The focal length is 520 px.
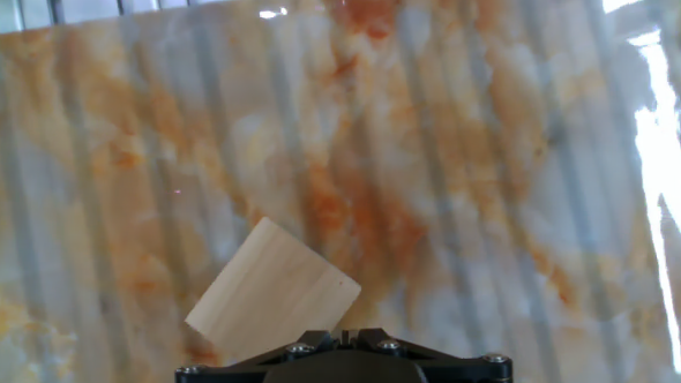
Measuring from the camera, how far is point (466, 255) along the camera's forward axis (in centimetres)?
31.1

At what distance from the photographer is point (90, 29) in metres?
0.31

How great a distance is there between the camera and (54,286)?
0.979 feet

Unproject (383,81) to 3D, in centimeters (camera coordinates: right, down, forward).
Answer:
(2.6, -6.7, 31.9)

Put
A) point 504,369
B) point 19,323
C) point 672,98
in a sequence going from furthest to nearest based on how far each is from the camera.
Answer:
point 672,98 > point 19,323 > point 504,369

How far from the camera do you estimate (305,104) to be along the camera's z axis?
315mm

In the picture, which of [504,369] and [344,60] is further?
[344,60]

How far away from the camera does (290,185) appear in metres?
0.31

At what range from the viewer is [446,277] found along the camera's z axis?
1.015ft

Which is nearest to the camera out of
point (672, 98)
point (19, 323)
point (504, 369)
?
point (504, 369)

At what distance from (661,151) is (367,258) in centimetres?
19.6

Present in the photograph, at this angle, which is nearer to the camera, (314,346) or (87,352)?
(314,346)

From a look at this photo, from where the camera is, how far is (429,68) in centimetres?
32.1

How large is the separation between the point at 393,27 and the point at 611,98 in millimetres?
143

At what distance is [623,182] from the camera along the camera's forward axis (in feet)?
1.05

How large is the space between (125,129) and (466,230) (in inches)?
8.30

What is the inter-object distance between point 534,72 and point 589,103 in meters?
0.04

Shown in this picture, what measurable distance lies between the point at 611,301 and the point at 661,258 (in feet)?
0.14

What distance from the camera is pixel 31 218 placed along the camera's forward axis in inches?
11.87

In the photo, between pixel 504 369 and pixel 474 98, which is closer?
pixel 504 369

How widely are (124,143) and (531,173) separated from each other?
9.61 inches

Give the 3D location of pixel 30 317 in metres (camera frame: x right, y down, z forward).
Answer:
(-0.175, 0.071, 0.296)

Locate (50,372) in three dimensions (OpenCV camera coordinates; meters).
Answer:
(-0.163, 0.101, 0.293)
